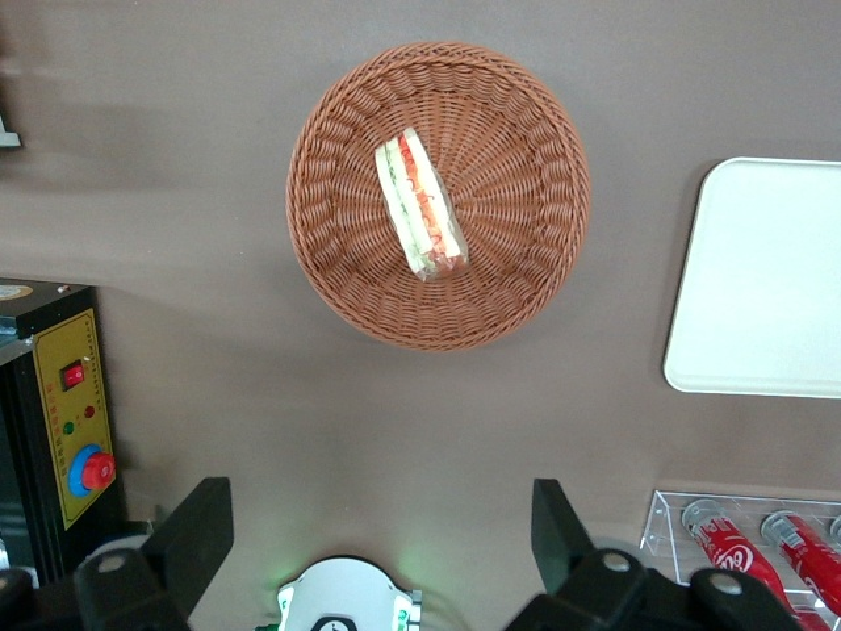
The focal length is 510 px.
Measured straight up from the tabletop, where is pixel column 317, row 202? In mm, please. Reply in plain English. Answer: It's 31 mm up.
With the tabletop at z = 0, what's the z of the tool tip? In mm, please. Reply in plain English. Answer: I'd estimate 421 mm.
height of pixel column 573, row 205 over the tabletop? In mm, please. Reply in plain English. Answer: Its height is 56 mm.
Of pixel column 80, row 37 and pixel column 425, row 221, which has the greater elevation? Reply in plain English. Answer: Pixel column 425, row 221 is higher.
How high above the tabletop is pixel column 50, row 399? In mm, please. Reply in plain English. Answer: Its height is 105 mm.
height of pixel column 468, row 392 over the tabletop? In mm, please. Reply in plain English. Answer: Its height is 0 mm.
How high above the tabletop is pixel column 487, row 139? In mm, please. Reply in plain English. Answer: Its height is 16 mm.
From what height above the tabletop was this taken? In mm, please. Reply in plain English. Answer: It's 558 mm up.
